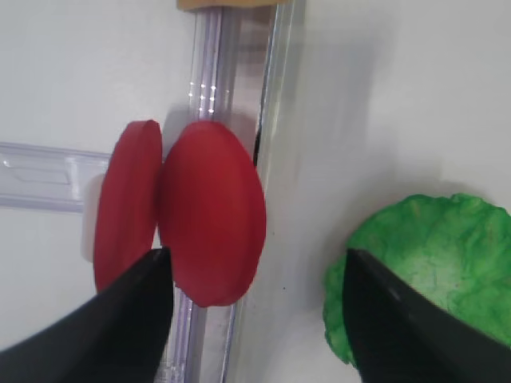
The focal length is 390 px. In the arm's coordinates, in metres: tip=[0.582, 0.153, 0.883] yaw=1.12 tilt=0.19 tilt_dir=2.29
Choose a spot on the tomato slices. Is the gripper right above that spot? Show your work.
Tomato slices: at (212, 211)
Going straight down, the gripper lands at: (253, 236)
Error right in the picture ≈ -0.016 m
Error up in the picture ≈ 0.007 m
Picture right, in the arm's axes = (cos(yaw), sin(yaw)) = (cos(1.12), sin(1.12)) = (0.436, 0.900)
Picture up, in the arm's axes = (-sin(yaw), cos(yaw)) = (-0.900, 0.436)
Move = error right × picture right + error up × picture up = -0.016 × (0.436, 0.900) + 0.007 × (-0.900, 0.436) = (-0.013, -0.011) m
Goal = tip + move = (0.582, 0.153) + (-0.013, -0.011) = (0.569, 0.142) m
Length of the move = √((-0.013)² + (-0.011)²) = 0.017 m
Lined up (within 0.02 m)? 0.017 < 0.02, so yes
